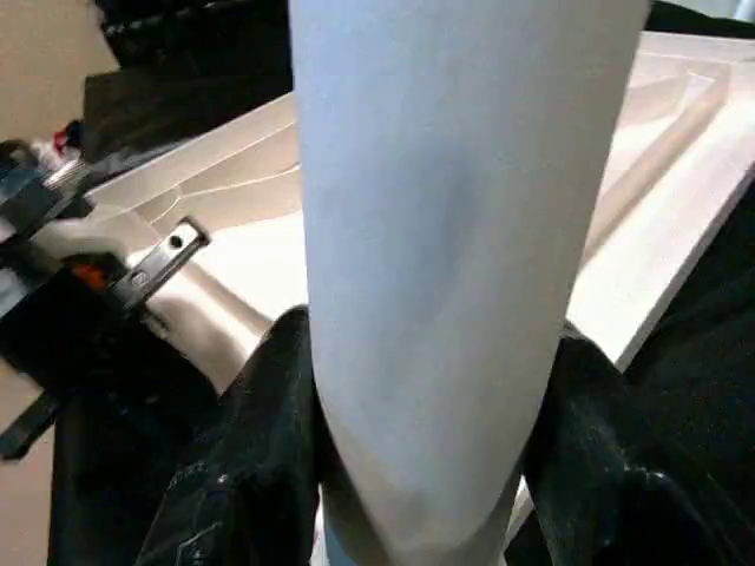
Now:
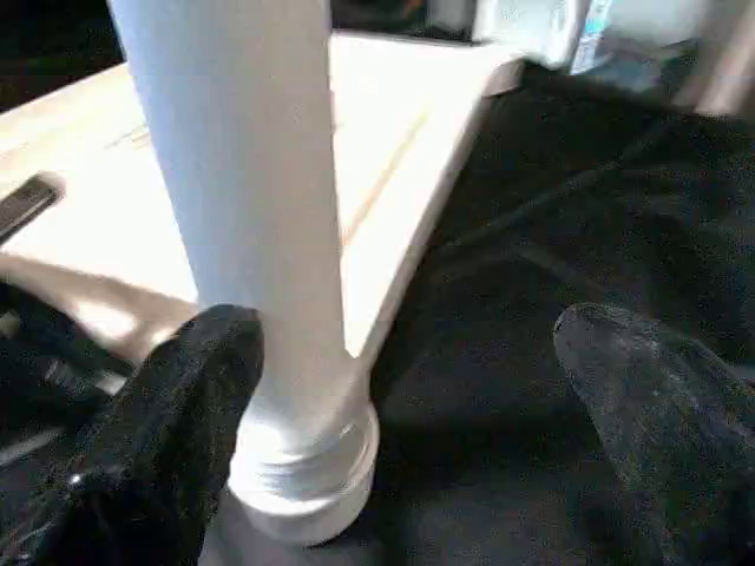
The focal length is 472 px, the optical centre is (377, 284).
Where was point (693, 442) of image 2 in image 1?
on the gripper
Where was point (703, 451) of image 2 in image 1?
on the gripper
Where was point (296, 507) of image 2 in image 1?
out of view
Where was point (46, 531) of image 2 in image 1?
on the gripper
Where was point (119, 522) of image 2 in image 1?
on the gripper
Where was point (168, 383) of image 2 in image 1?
on the gripper
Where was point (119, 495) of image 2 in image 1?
on the gripper
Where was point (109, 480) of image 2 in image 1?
on the gripper
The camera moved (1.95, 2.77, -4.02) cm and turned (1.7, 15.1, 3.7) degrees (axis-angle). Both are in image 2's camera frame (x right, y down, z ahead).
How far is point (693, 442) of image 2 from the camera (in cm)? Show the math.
In image 1: it moves with the camera, so can't triangulate
Estimated depth ≈ 6.9 cm
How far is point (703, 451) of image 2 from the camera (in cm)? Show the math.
In image 1: it moves with the camera, so can't triangulate
Estimated depth ≈ 6.7 cm
